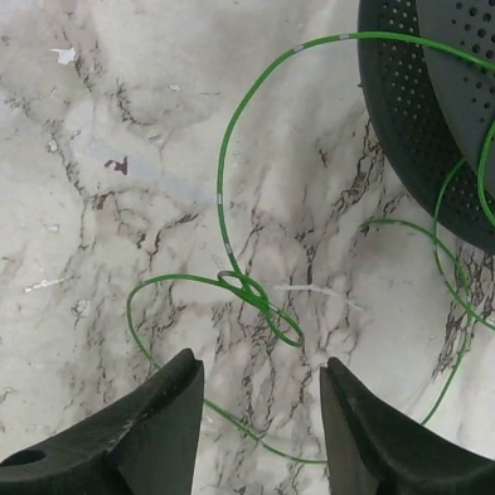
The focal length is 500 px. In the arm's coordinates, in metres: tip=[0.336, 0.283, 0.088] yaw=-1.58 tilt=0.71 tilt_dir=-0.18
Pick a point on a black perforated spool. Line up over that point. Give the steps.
Black perforated spool: at (421, 149)
Where the gripper would land: (243, 321)
Gap right in the picture ≈ 0.079 m
Gap up in the picture ≈ 0.073 m
Picture right, in the arm's axes = (cos(yaw), sin(yaw)) = (cos(-1.58), sin(-1.58)) = (-0.009, -1.000)
Picture up, in the arm's axes = (-sin(yaw), cos(yaw)) = (1.000, -0.009)
Move = gap right * picture right + gap up * picture up = 0.079 * (-0.009, -1.000) + 0.073 * (1.000, -0.009) = (0.072, -0.080) m
Goal = tip + move = (0.336, 0.283) + (0.072, -0.080) = (0.408, 0.203) m
Distance to move = sqrt(0.072^2 + (-0.080)^2) = 0.108 m
Already lined up (within 0.02 m)? 0.108 >= 0.02, so no
